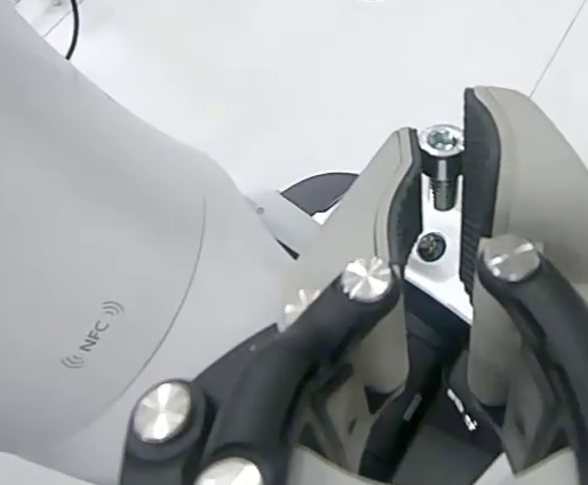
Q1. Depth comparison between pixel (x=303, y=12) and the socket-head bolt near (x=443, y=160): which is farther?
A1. Pixel (x=303, y=12), by depth.

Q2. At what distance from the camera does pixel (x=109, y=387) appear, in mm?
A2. I'd say 338 millimeters.

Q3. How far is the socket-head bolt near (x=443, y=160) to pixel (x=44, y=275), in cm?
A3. About 24.7 centimeters, straight-line.

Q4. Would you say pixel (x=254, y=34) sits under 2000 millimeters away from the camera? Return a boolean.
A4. false

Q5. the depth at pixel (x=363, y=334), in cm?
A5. Somewhere near 8.1 centimeters.

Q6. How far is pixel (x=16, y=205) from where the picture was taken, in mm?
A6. Looks like 289 millimeters.

